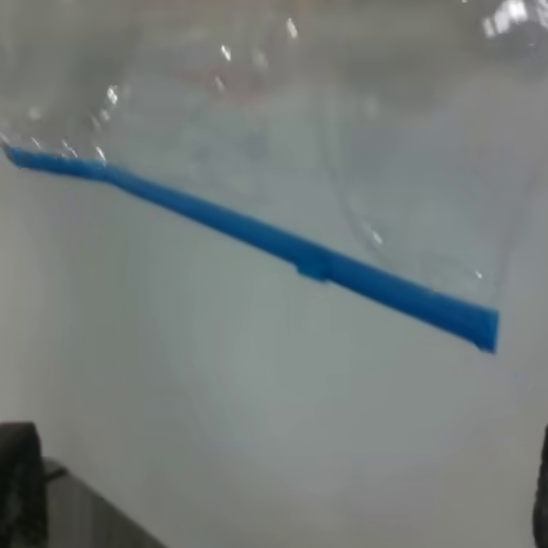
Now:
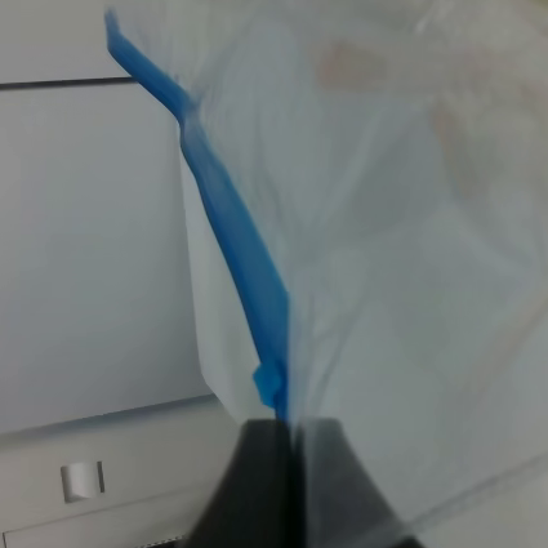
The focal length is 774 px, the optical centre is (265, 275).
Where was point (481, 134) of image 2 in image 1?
[179, 89]
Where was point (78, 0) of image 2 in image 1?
out of view
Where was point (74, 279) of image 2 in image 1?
out of view
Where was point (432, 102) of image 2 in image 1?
[141, 61]
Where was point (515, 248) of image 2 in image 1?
[201, 177]
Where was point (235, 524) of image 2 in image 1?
on the gripper
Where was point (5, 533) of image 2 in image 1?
out of view
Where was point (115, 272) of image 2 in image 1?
out of view
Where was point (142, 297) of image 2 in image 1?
out of view
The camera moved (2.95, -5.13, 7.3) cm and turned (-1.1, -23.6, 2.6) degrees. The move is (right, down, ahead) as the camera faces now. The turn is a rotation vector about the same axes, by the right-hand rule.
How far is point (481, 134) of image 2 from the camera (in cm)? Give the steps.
Match in image 1: (179, 89)
Lens distortion: small
With the camera's turn undone = (179, 89) rotated by (1.1, 23.6, -2.6) degrees = (496, 62)
Disparity in y = 62 − 134 = -72 px
Pixels from centre = 62 − 275 = -213 px
Depth = (focal length × move down − pixels from centre × move ahead) ÷ disparity = (774 × (-5.13) − (-213) × 7.3) ÷ (-72) = (-3970.62 − (-1554.9)) ÷ (-72) = -2415.72 ÷ (-72) = 33.6 cm
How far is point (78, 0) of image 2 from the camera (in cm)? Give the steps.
Match in image 1: out of view, so can't triangulate
Estimated depth ≈ 71.9 cm
